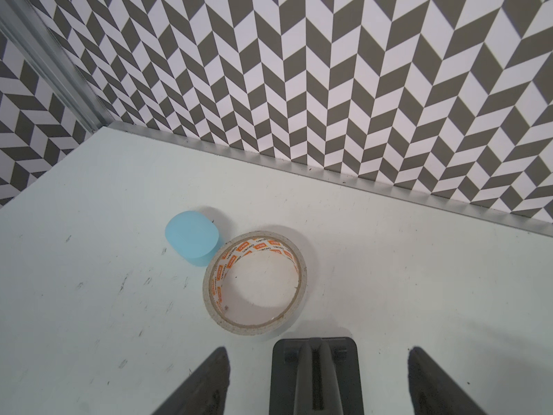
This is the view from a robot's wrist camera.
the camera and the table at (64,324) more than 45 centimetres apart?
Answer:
Nope
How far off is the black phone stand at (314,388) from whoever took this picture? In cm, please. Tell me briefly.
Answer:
The z-distance from the camera to the black phone stand at (314,388) is 13.5 centimetres.
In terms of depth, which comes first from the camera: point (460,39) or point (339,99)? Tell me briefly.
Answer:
The nearer to the camera, of point (460,39) and point (339,99), is point (460,39).
